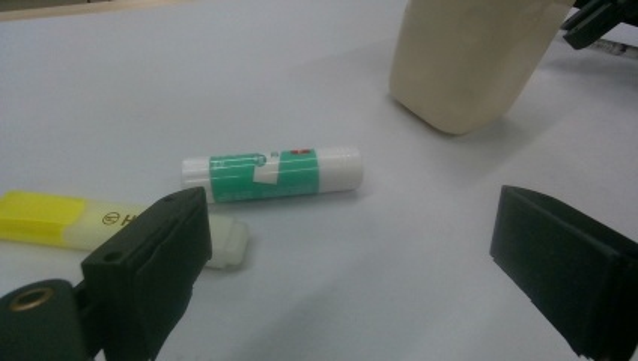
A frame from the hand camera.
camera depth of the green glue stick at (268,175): 7 inches
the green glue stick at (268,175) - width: 1 inch
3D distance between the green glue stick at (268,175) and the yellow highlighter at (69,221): 4 inches
